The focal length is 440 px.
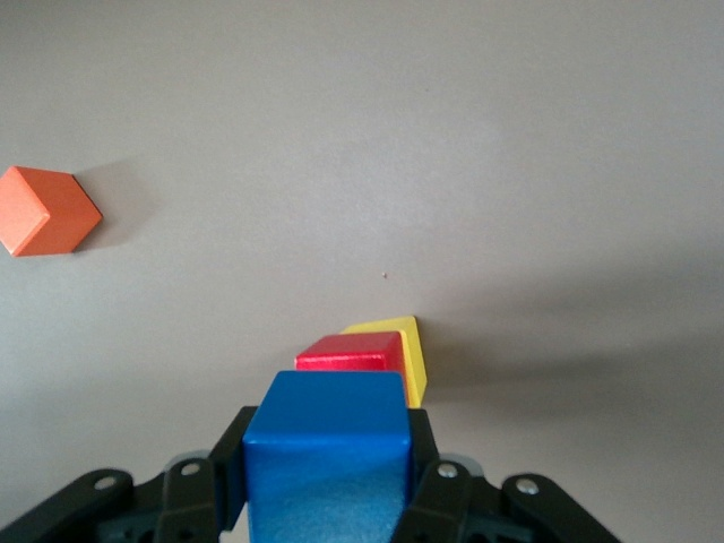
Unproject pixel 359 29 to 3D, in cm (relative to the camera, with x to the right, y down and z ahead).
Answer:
(-0.4, -16.6, 29.7)

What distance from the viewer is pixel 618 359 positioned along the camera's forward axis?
27.9cm

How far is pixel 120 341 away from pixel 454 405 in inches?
10.95

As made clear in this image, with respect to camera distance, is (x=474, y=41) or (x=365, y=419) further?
(x=474, y=41)

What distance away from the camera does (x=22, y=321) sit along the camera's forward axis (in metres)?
0.390

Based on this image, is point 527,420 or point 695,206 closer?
point 695,206

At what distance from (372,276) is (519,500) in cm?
21.8

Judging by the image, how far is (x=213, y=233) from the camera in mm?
337

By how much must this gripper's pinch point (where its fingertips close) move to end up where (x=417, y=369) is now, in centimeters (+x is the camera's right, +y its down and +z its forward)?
(4.5, 0.2, 11.6)

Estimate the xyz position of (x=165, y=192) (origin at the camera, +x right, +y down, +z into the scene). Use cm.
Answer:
(-15.7, -6.3, 34.3)

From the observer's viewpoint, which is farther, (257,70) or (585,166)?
(257,70)

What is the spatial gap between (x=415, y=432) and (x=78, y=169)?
14.37 inches

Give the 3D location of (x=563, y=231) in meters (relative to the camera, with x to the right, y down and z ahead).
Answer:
(0.128, -0.027, 0.279)

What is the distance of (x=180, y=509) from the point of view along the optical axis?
0.098 metres

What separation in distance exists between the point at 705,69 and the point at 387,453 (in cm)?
28.6

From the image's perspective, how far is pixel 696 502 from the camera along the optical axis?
0.277m

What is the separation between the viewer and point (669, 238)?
266 mm

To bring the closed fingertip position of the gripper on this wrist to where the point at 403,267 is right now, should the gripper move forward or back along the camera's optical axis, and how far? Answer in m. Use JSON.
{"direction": "forward", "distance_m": 0.141}

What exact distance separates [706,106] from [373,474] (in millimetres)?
282

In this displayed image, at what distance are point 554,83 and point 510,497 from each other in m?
0.256

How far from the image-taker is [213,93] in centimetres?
32.6

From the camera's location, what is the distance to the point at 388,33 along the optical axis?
292mm

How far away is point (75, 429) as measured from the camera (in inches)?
15.26

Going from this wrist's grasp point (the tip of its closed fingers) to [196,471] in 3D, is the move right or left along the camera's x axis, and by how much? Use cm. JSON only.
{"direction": "left", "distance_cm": 3.3}

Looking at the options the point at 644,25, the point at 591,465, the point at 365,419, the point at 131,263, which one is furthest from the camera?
the point at 131,263

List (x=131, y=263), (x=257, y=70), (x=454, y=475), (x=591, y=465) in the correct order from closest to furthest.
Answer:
(x=454, y=475)
(x=591, y=465)
(x=257, y=70)
(x=131, y=263)

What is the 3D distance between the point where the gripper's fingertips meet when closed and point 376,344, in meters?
0.058
